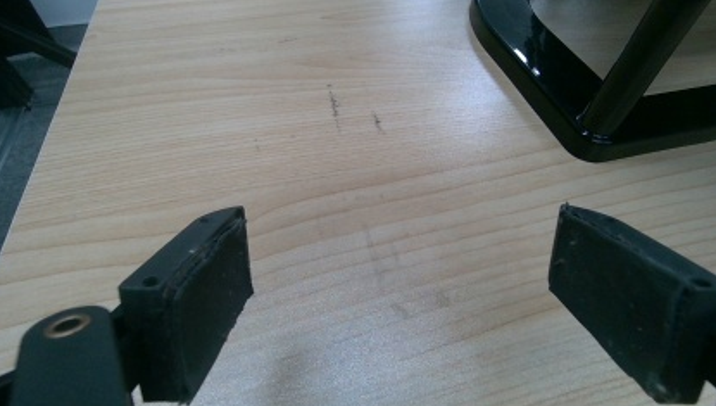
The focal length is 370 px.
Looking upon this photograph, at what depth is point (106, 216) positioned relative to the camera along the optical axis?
159 mm

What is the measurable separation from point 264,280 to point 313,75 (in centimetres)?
13.4

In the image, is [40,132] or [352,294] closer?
[352,294]

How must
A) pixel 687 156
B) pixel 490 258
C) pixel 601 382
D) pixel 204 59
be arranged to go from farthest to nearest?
pixel 204 59 → pixel 687 156 → pixel 490 258 → pixel 601 382

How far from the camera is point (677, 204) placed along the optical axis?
0.165m

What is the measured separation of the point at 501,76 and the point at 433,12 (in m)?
0.085

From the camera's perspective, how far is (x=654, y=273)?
0.220 ft

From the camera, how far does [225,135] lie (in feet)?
0.625

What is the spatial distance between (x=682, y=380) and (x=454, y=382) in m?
0.067

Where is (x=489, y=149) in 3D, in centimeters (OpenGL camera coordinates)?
(6.5, 2.7, -18.6)

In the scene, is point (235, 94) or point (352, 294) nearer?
point (352, 294)

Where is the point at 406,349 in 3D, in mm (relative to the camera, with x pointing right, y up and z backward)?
(16, -50, -126)

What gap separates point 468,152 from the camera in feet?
0.606

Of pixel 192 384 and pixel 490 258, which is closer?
pixel 192 384

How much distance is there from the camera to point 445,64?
232 mm

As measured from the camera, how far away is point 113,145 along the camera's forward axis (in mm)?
185

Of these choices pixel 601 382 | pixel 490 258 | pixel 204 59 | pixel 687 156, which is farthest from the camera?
pixel 204 59

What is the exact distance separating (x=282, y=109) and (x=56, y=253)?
0.120 meters

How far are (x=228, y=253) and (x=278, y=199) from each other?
83mm

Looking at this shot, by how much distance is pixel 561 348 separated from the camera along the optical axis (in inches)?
4.99

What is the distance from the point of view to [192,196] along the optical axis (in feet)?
0.546

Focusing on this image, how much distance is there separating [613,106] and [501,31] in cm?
9.6

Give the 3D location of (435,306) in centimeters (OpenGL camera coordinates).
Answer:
(2.8, -3.8, -13.6)
